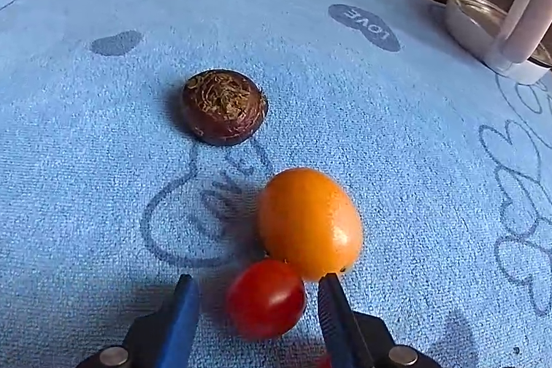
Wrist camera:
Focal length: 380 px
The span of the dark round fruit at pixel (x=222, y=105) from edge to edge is 0.04 m.
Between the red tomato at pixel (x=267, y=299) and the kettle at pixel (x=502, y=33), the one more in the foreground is the red tomato.
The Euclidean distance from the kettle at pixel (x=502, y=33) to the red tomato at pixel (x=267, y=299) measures 0.34 m.
